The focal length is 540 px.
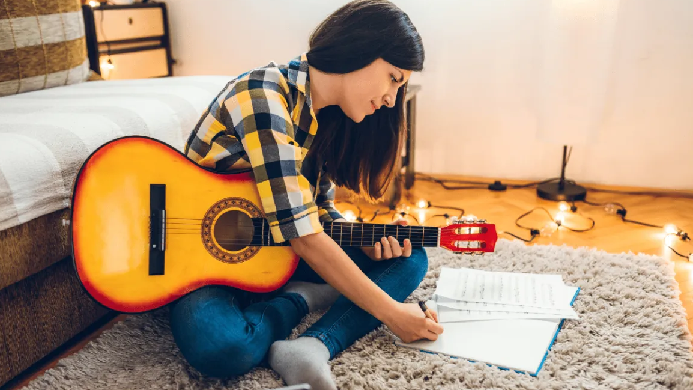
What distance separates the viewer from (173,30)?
2610mm

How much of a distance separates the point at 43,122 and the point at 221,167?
0.38m

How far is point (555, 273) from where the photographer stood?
141cm

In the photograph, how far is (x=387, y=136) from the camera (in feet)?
3.97

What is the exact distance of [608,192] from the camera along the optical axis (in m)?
2.16

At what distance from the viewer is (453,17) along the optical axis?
7.12 ft

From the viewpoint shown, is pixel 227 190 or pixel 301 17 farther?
pixel 301 17

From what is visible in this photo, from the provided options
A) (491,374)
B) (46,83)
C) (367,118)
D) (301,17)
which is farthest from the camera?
(301,17)

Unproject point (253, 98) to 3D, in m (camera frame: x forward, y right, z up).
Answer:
(0.96, -0.17, 0.17)

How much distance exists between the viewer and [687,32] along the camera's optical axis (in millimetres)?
1946

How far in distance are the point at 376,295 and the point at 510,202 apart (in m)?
1.22

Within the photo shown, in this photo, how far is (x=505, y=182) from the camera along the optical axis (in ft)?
7.54

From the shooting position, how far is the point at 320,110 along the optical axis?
118 cm

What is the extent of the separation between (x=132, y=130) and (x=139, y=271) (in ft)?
1.28

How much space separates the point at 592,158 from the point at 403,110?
52.0 inches

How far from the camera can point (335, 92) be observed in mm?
1058

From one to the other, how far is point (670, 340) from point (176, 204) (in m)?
1.02

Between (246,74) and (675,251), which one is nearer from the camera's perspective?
(246,74)

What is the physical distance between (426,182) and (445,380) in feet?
4.69

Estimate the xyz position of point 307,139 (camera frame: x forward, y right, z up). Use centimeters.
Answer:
(110, -8, 11)

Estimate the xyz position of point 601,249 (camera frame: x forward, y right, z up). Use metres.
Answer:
(1.62, 0.76, -0.16)

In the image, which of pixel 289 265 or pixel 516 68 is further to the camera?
pixel 516 68

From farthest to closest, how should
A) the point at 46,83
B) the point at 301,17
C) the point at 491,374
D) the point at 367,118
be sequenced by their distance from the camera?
the point at 301,17, the point at 46,83, the point at 367,118, the point at 491,374
